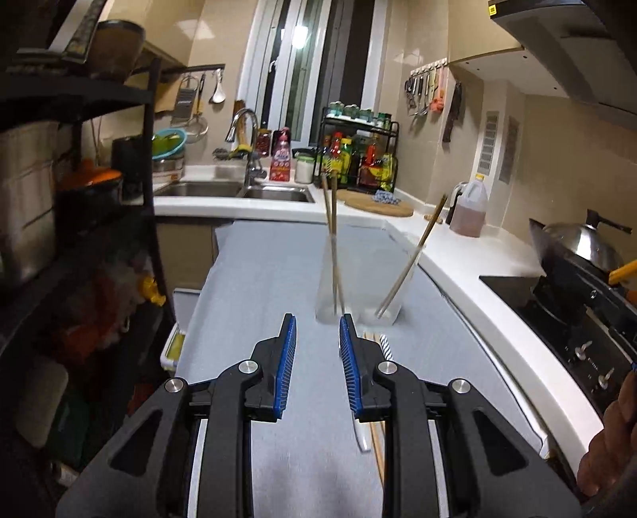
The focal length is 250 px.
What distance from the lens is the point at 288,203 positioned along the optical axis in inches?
33.47

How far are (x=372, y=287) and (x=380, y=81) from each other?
1321mm

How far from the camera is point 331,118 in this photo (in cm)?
105.2

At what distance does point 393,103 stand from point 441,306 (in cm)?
120.1

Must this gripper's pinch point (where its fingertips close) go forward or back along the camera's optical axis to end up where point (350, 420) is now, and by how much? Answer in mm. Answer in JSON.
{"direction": "forward", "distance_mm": 112}

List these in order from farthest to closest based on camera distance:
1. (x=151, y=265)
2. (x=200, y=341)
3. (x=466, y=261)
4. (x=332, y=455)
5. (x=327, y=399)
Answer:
(x=151, y=265) → (x=466, y=261) → (x=200, y=341) → (x=327, y=399) → (x=332, y=455)

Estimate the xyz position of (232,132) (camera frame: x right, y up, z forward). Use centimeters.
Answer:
(-34.6, 50.6, 84.6)

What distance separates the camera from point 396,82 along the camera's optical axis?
3.559 feet

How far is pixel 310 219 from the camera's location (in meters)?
0.803

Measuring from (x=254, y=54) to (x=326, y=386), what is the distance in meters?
1.578

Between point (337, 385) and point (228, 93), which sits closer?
point (337, 385)

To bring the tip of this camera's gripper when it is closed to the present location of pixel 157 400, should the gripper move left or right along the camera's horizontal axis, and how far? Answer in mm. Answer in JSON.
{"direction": "left", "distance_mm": 50}

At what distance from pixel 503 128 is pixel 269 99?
121.0 cm

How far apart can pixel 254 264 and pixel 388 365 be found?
0.488 meters

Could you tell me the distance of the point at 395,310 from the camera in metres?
0.411

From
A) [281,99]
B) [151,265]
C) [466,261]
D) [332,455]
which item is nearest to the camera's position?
[332,455]

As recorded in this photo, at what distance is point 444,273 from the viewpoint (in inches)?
20.07

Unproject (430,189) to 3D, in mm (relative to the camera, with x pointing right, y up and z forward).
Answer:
(466, 292, 923)

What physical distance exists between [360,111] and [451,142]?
1.594ft

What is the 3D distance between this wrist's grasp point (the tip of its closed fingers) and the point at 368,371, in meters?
0.055

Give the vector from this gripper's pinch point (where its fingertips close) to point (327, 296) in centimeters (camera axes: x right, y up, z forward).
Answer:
(1.4, -2.4, 25.3)

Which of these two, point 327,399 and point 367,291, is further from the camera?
point 367,291

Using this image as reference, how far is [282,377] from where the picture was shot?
77 millimetres

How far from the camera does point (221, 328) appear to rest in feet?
1.141

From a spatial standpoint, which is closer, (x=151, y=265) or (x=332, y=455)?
(x=332, y=455)

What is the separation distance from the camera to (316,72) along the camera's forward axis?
1106 millimetres

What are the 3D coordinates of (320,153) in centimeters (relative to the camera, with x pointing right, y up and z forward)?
(0.7, 53.6, 116.6)
